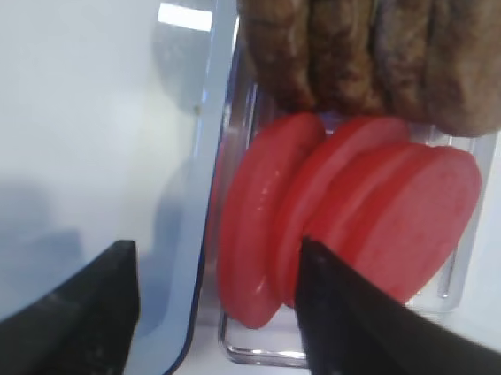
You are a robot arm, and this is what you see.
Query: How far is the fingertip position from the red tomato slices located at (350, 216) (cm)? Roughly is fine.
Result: 5 cm
